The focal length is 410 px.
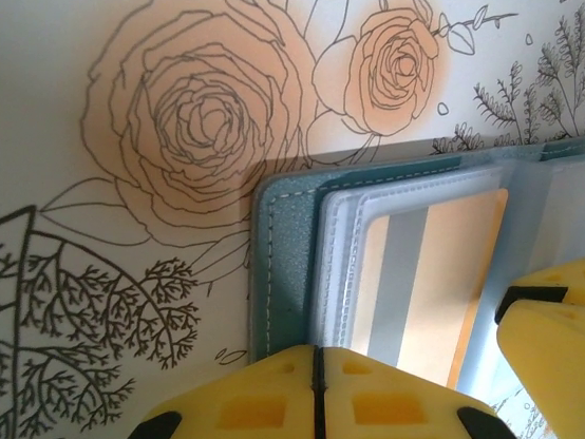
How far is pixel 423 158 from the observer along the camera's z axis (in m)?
0.098

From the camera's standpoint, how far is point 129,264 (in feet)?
0.223

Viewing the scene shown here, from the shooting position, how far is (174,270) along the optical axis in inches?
2.89

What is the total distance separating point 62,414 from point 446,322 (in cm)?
9.6

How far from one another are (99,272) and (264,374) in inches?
1.35

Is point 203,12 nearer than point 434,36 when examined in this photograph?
Yes

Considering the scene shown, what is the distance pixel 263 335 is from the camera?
0.289 ft

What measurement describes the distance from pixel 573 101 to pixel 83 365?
0.536 feet

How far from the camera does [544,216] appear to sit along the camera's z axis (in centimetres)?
11.6

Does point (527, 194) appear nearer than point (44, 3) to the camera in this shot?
No

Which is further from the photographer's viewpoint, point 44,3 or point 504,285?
point 504,285

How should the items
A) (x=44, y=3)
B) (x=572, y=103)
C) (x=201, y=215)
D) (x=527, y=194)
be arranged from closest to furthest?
(x=44, y=3)
(x=201, y=215)
(x=527, y=194)
(x=572, y=103)

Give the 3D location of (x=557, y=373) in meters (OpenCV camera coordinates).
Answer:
(0.066, 0.039, 0.100)

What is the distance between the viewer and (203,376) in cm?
8.6

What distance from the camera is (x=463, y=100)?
0.102m

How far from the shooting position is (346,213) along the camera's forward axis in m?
0.080

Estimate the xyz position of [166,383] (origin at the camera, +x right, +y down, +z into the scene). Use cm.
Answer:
(-2.4, 3.2, 8.1)

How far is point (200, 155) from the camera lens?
0.068m

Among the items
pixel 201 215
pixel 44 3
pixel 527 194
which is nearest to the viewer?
pixel 44 3

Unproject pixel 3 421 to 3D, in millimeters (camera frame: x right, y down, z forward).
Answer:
(-45, 31, 66)

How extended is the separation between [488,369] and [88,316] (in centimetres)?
13.1
